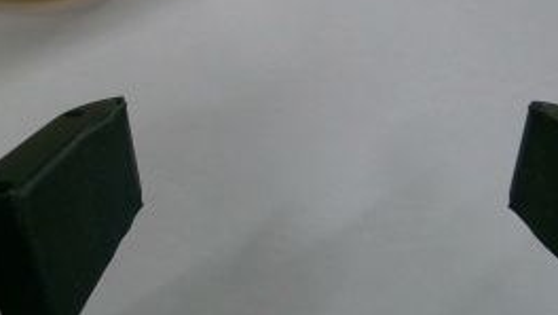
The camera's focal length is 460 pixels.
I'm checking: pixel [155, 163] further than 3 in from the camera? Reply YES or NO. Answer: YES
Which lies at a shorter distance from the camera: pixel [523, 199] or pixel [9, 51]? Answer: pixel [523, 199]
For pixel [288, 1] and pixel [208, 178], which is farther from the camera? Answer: pixel [288, 1]
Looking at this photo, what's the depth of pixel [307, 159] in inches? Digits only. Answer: 6.0
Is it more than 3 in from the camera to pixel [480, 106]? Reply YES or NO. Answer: YES
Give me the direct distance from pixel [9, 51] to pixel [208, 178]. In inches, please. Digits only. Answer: 3.7
